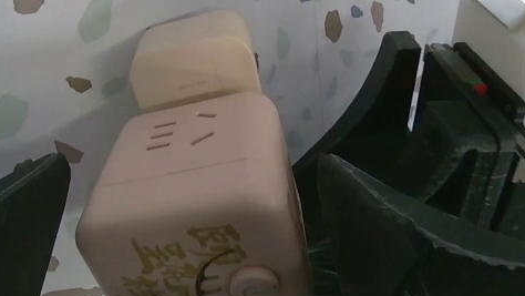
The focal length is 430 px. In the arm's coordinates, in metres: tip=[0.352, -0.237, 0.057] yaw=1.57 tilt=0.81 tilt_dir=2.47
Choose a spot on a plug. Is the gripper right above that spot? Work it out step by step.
Plug: pixel (197, 211)
Spot straight below the gripper: (135, 126)
Error right in the picture ≈ -0.021 m (measured parallel to the ground, though from here the point appears right of the landing spot)
Error up in the picture ≈ 0.007 m (measured parallel to the ground, though from here the point appears below the landing spot)
Picture right, in the arm's axes = (cos(yaw), sin(yaw)) = (cos(1.57), sin(1.57)) = (0.001, 1.000)
Picture up, in the arm's axes = (-sin(yaw), cos(yaw)) = (-1.000, 0.001)
Move = error right × picture right + error up × picture up = -0.021 × (0.001, 1.000) + 0.007 × (-1.000, 0.001) = (-0.007, -0.021) m
Target = tip + move = (0.352, -0.237) + (-0.007, -0.021) = (0.345, -0.258) m
Distance to move = √((-0.007)² + (-0.021)²) = 0.022 m
Lined up (within 0.02 m)? 0.022 ≥ 0.02, so no
